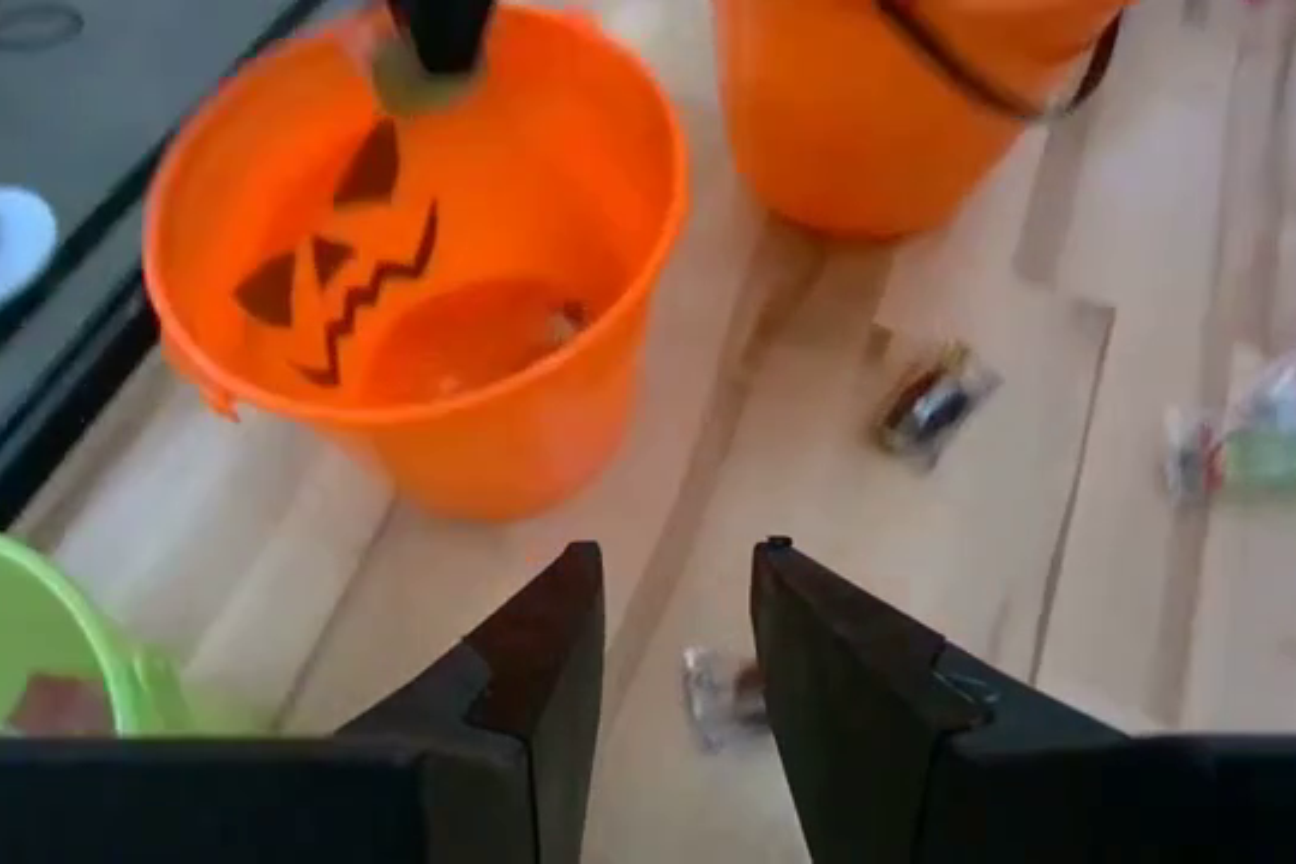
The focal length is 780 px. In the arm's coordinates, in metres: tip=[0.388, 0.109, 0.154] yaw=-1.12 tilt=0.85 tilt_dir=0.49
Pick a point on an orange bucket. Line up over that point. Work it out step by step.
Orange bucket: at (402, 262)
Going straight down, the gripper lands at: (666, 736)
Gap right in the image ~ -0.099 m
Gap up in the image ~ 0.174 m
Image right, in the arm's axes = (cos(yaw), sin(yaw)) = (cos(-1.12), sin(-1.12)) = (0.436, -0.900)
Image up, in the arm's axes = (-sin(yaw), cos(yaw)) = (0.900, 0.436)
Move = gap right * image right + gap up * image up = -0.099 * (0.436, -0.900) + 0.174 * (0.900, 0.436) = (0.113, 0.165) m
Target = tip + move = (0.388, 0.109) + (0.113, 0.165) = (0.501, 0.274) m
Distance to move = sqrt(0.113**2 + 0.165**2) = 0.200 m
Lined up already (within 0.02 m)? 0.200 >= 0.02, so no
